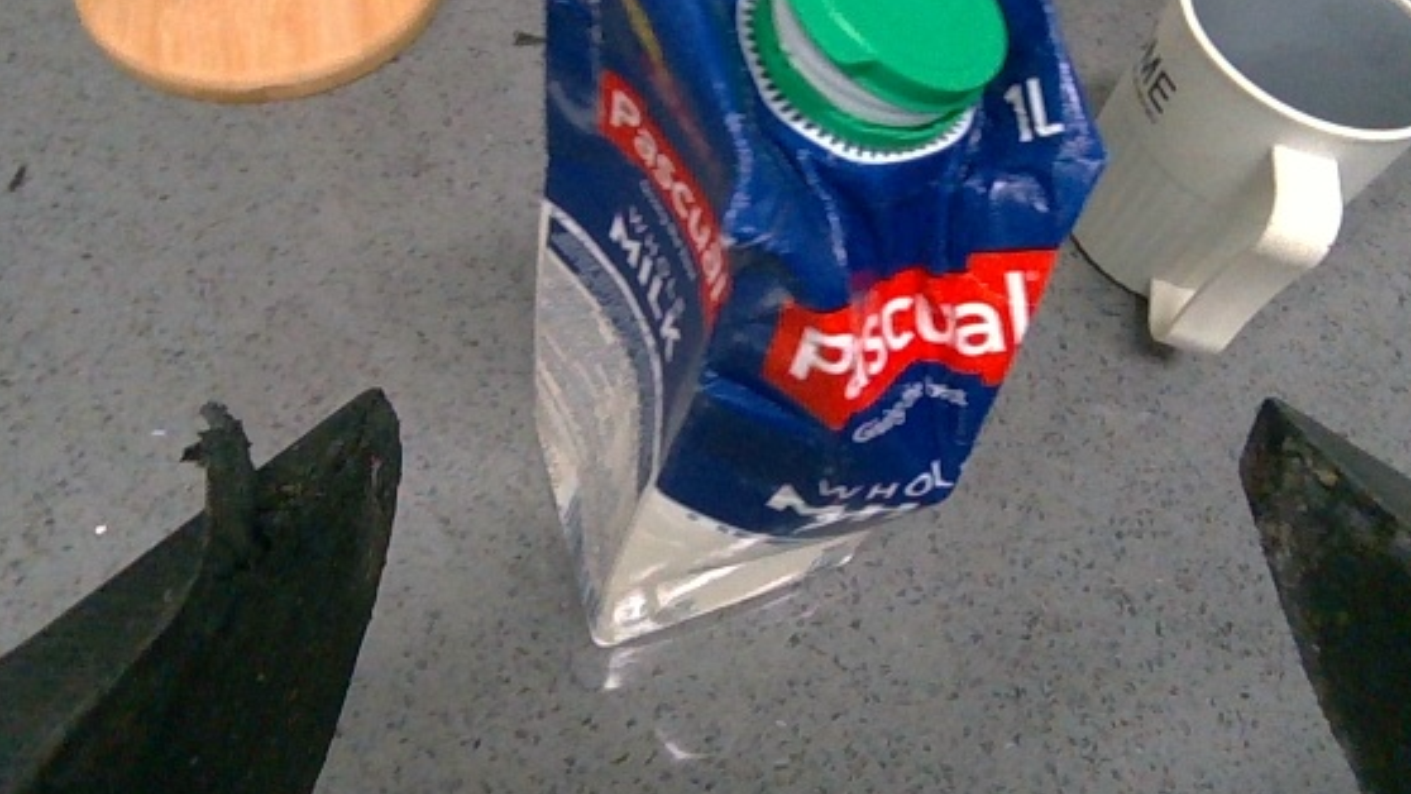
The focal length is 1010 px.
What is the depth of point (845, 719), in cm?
25.4
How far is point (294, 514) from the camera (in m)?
0.080
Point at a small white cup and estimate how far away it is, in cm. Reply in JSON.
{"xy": [1290, 74], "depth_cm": 33.3}
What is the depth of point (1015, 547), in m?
0.287
